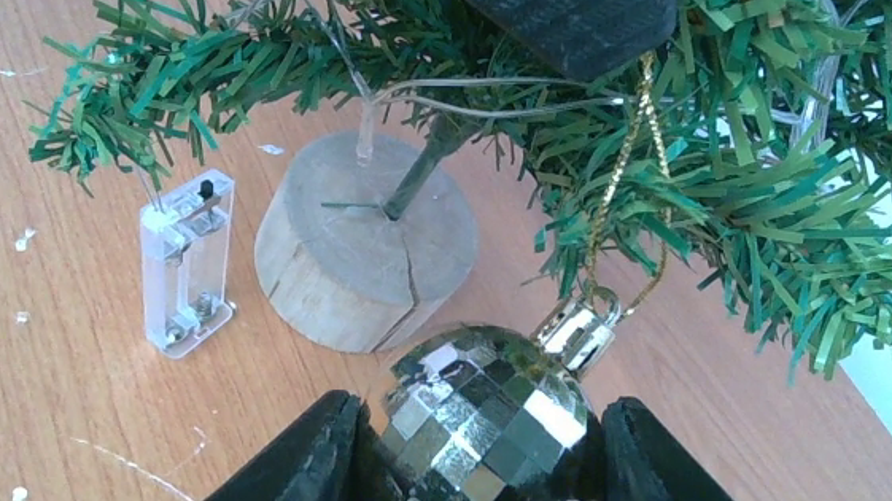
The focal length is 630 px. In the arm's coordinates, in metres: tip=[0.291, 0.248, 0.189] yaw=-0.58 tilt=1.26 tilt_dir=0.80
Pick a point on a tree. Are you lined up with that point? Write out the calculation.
Tree: pixel (824, 48)
Going straight down, the gripper lands at: (486, 420)
Error right in the picture ≈ 0.026 m
Error up in the picture ≈ 0.044 m
Picture right, in the arm's axes = (cos(yaw), sin(yaw)) = (cos(-0.58), sin(-0.58)) = (0.836, -0.548)
Picture up, in the arm's axes = (-sin(yaw), cos(yaw)) = (0.548, 0.836)
Move = error right × picture right + error up × picture up = 0.026 × (0.836, -0.548) + 0.044 × (0.548, 0.836) = (0.046, 0.023) m
Goal = tip + move = (0.291, 0.248) + (0.046, 0.023) = (0.337, 0.271) m
Length of the move = √(0.046² + 0.023²) = 0.051 m
Lined up (within 0.02 m)? 0.051 ≥ 0.02, so no
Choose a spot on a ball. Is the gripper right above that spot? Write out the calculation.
Ball: pixel (479, 465)
Going straight down, the gripper lands at: (486, 420)
Error right in the picture ≈ -0.008 m
Error up in the picture ≈ -0.011 m
Picture right, in the arm's axes = (cos(yaw), sin(yaw)) = (cos(-0.58), sin(-0.58)) = (0.836, -0.548)
Picture up, in the arm's axes = (-sin(yaw), cos(yaw)) = (0.548, 0.836)
Move = error right × picture right + error up × picture up = -0.008 × (0.836, -0.548) + (-0.011) × (0.548, 0.836) = (-0.013, -0.005) m
Goal = tip + move = (0.291, 0.248) + (-0.013, -0.005) = (0.278, 0.243) m
Length of the move = √((-0.013)² + (-0.005)²) = 0.014 m
Lined up (within 0.02 m)? 0.014 < 0.02, so yes
